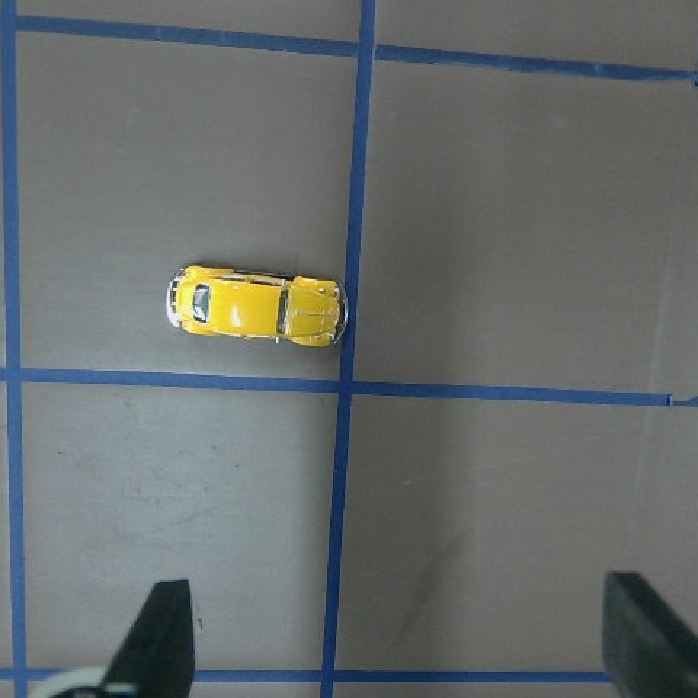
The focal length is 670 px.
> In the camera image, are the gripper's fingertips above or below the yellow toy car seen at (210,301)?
below
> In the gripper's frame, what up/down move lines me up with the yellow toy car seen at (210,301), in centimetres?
up by 5.7 cm
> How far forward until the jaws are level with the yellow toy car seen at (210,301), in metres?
around 0.301 m
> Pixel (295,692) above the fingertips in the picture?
no
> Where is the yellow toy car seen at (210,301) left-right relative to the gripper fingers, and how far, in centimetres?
left by 10.3 cm
